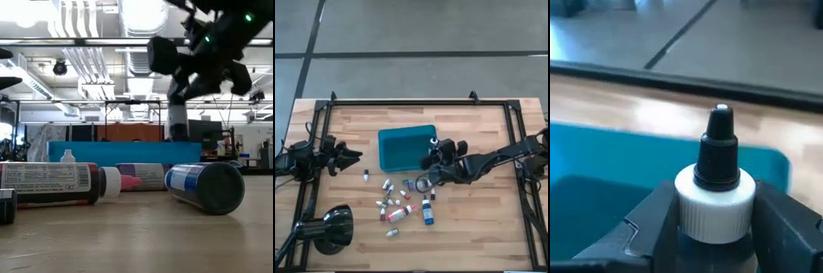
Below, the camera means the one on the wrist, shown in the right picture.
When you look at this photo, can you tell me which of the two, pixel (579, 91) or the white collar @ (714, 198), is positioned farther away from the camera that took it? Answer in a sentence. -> Of pixel (579, 91) and the white collar @ (714, 198), the one with the larger depth is pixel (579, 91).
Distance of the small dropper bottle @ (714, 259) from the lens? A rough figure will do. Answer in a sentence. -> In this image, the depth of the small dropper bottle @ (714, 259) is roughly 9 cm.
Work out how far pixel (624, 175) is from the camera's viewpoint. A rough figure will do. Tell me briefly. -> The camera is separated from pixel (624, 175) by 31 cm.
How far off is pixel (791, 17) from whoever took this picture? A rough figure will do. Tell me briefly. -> The camera is separated from pixel (791, 17) by 255 cm.
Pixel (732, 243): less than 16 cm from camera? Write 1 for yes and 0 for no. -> 1
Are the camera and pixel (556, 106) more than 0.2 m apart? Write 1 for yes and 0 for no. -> 1
